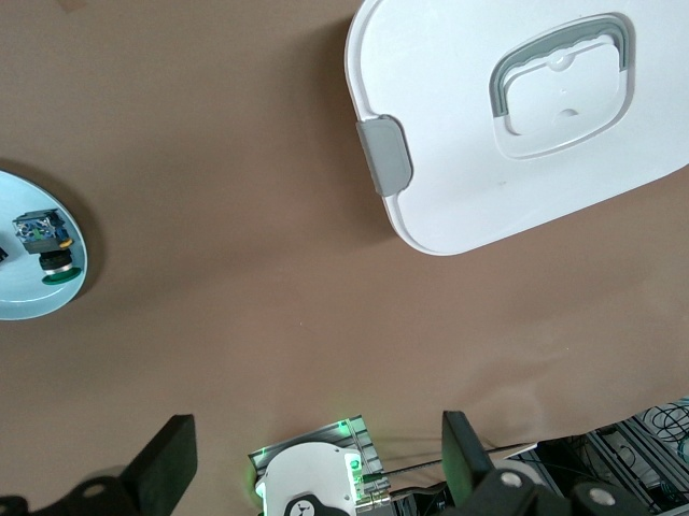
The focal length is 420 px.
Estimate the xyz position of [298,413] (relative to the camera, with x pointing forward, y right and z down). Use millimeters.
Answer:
(654, -77, 237)

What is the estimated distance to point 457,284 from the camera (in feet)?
1.946

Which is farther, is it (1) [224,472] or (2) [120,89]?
(1) [224,472]

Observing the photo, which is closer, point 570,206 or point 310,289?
point 570,206

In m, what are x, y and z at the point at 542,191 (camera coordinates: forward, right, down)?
(0.373, 0.175, -0.064)

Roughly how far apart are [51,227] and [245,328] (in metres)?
0.252

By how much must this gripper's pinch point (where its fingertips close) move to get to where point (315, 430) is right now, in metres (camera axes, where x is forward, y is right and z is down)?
(0.514, -0.042, 0.212)

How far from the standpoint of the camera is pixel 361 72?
303 mm

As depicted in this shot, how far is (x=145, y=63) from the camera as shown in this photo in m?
0.408

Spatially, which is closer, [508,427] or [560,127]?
[560,127]

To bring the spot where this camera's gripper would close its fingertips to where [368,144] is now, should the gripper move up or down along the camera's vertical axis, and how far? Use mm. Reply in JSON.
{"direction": "up", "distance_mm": 155}

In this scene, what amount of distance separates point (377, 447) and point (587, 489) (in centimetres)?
68.0

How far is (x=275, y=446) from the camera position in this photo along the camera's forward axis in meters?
0.680

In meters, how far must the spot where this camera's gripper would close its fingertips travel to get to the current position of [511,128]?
0.286

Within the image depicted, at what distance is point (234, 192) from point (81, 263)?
19.2 centimetres

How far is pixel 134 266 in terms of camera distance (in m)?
0.499

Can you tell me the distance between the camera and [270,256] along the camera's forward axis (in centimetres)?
52.5

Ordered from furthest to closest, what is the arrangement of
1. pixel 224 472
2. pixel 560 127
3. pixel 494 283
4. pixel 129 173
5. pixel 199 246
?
pixel 224 472 → pixel 494 283 → pixel 199 246 → pixel 129 173 → pixel 560 127

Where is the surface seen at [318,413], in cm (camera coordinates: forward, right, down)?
(66.1, -4.7, 24.0)

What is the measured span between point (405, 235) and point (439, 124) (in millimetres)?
100

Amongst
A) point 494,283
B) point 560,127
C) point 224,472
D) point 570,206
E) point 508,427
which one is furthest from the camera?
point 508,427

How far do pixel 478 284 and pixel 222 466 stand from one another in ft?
1.648

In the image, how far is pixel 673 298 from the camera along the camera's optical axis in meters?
0.680

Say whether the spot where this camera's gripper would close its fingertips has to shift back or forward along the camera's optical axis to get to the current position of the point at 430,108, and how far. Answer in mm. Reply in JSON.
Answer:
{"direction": "forward", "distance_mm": 157}

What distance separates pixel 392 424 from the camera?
70.2 centimetres

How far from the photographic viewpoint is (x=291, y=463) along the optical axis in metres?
0.669

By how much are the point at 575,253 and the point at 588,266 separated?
36mm
